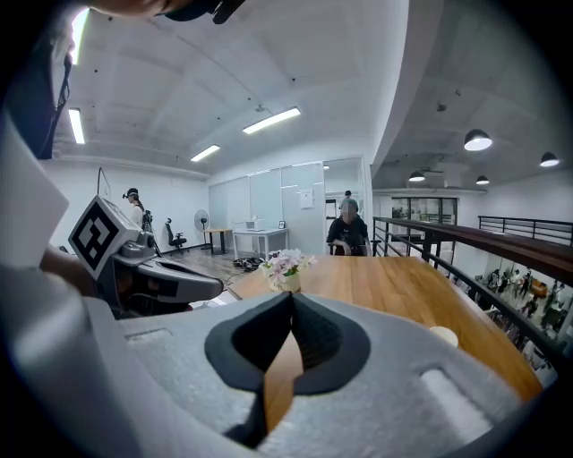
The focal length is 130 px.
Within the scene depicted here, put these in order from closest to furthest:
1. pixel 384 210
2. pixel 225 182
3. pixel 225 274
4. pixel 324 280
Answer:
1. pixel 324 280
2. pixel 225 274
3. pixel 225 182
4. pixel 384 210

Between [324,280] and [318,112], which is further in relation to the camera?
[318,112]

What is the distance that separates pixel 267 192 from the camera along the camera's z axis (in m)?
3.79

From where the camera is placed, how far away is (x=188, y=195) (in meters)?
4.24

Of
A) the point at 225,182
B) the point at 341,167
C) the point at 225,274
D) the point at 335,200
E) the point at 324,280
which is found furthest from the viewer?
the point at 225,182

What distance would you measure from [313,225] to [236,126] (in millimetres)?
3386

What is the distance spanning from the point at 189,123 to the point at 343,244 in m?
4.62

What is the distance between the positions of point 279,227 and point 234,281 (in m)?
1.84

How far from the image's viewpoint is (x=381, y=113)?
1338mm

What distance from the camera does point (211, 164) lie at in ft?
15.64

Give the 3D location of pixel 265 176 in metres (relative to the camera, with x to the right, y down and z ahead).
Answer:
(-0.717, -1.426, 3.786)

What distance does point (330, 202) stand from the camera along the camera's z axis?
3825 mm

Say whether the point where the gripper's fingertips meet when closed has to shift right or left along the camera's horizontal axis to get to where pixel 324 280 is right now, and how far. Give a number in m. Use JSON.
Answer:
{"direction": "right", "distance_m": 0.173}

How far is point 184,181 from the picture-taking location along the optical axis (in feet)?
13.49

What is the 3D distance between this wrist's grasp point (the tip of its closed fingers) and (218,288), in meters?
0.10

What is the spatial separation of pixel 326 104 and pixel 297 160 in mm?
1512

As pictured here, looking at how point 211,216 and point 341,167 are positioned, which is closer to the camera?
point 341,167

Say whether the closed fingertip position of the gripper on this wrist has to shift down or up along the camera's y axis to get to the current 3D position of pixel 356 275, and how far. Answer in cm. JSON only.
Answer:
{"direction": "down", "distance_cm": 20.2}

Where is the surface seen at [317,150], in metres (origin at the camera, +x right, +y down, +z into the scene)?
(0.687, -1.873, 3.100)

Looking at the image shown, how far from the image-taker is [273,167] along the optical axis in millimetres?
3650

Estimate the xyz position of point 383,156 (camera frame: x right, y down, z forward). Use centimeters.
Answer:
(179.9, -133.2, 212.1)

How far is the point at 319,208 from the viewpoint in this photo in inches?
128.23

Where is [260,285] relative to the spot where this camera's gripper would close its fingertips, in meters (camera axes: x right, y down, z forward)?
(-0.133, 0.231, 0.486)

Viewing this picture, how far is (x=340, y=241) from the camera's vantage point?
4.997 feet

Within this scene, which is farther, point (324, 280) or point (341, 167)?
point (341, 167)

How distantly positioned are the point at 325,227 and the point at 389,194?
3.83 metres

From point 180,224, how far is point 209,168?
248.2 centimetres
